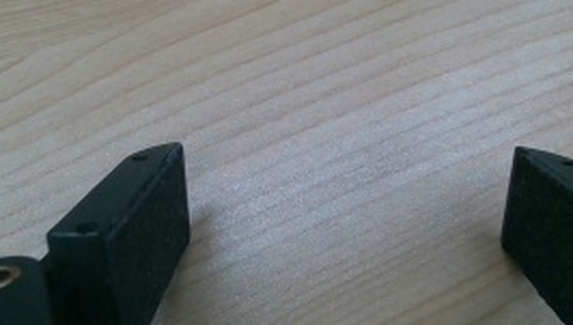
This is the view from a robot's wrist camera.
What's the depth of the surface at (358, 95) in this frame? Answer in a sentence. From the lens, the surface at (358, 95) is about 127 millimeters away.
How far back from the lens is the surface at (524, 44)? Answer in a sentence. The surface at (524, 44) lies at roughly 133 millimeters from the camera.
Would you say the surface at (350, 95) lies more than 100 millimeters from where the camera is? True or false? True.
Please verify whether the lens is less than 200 millimeters from the surface at (302, 267). True or false? True.
From the camera, how far is the surface at (300, 104)? Answer in a sentence. In camera coordinates, the surface at (300, 104) has a depth of 126 millimeters.
Length of the straight line joining the surface at (509, 151) and the surface at (350, 95)? Answer in a sentence. A straight line from the surface at (509, 151) to the surface at (350, 95) would be 44 millimeters long.
